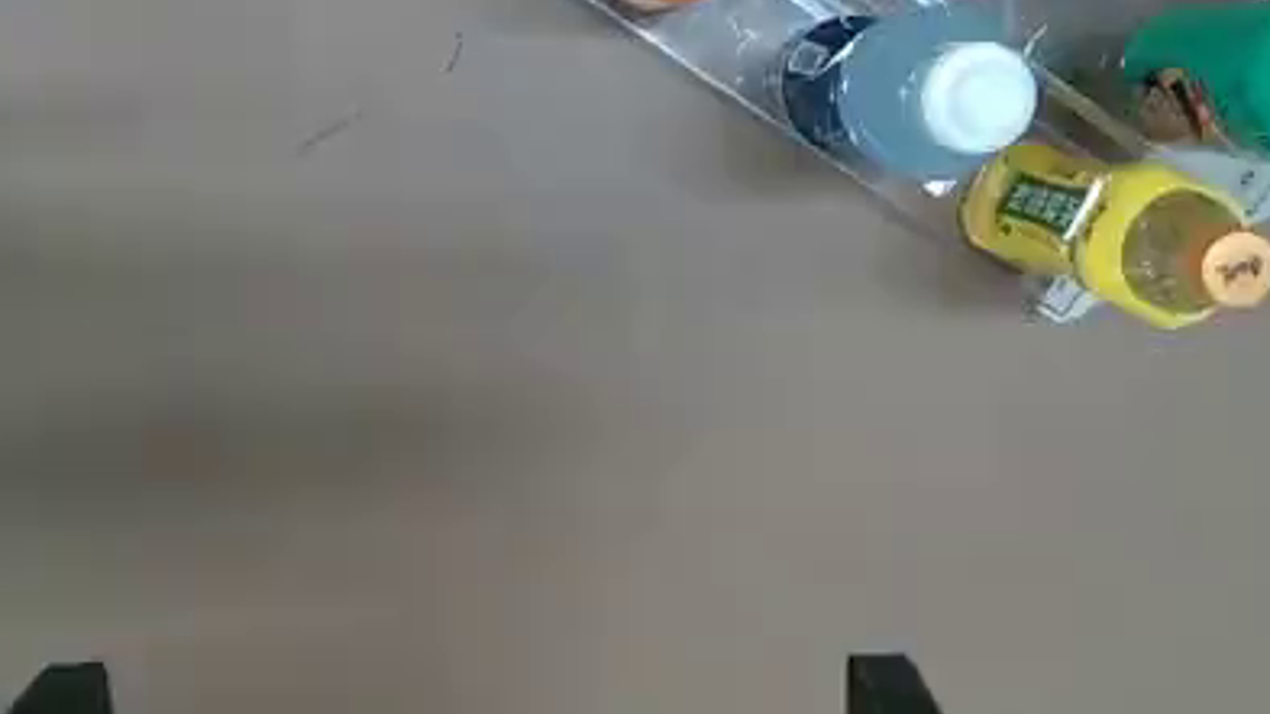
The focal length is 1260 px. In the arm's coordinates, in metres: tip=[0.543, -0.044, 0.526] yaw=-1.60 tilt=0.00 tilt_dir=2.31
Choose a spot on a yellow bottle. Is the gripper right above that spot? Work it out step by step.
Yellow bottle: pixel (1161, 247)
Where the gripper would land: (551, 215)
Error right in the picture ≈ 0.241 m
Error up in the picture ≈ 0.004 m
Picture right, in the arm's axes = (cos(yaw), sin(yaw)) = (cos(-1.60), sin(-1.60)) = (-0.029, -1.000)
Picture up, in the arm's axes = (-sin(yaw), cos(yaw)) = (1.000, -0.029)
Move = error right · picture right + error up · picture up = 0.241 · (-0.029, -1.000) + 0.004 · (1.000, -0.029) = (-0.003, -0.241) m
Goal = tip + move = (0.543, -0.044) + (-0.003, -0.241) = (0.540, -0.285) m
Distance to move = √((-0.003)² + (-0.241)²) = 0.241 m
Lined up (within 0.02 m)? 0.241 ≥ 0.02, so no
